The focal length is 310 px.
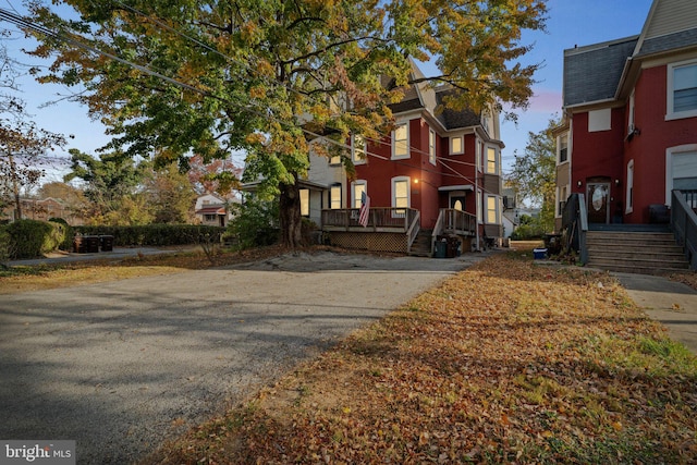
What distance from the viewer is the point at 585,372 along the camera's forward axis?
3.24 meters

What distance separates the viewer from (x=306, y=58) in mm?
11859

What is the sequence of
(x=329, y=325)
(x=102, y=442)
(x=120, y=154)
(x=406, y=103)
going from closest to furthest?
(x=102, y=442), (x=329, y=325), (x=120, y=154), (x=406, y=103)

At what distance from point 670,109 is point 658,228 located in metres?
4.16

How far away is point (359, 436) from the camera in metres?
2.31

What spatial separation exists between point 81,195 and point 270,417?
35741 millimetres

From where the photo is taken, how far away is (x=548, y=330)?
447 centimetres

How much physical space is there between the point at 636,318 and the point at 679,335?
816 mm

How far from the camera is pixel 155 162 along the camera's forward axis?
41.9 ft

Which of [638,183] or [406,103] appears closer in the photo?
[638,183]

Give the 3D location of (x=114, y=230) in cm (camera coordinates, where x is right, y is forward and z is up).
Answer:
(-1756, 2366, 16)

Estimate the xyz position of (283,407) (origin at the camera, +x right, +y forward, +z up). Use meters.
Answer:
(-0.55, 2.68, -1.49)

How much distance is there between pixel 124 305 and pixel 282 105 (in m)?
7.65

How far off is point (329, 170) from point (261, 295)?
14246 mm

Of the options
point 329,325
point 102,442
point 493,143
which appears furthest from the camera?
point 493,143

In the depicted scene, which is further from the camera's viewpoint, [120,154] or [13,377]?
[120,154]

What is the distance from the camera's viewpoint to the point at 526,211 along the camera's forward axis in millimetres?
66188

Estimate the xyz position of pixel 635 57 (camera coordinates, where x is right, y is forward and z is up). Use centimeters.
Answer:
(1024, 1123, 626)

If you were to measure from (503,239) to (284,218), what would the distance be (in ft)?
62.8

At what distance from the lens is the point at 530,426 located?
2426 millimetres

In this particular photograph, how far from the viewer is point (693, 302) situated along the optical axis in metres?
5.67

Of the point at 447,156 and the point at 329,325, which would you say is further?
the point at 447,156

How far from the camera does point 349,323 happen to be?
4941mm
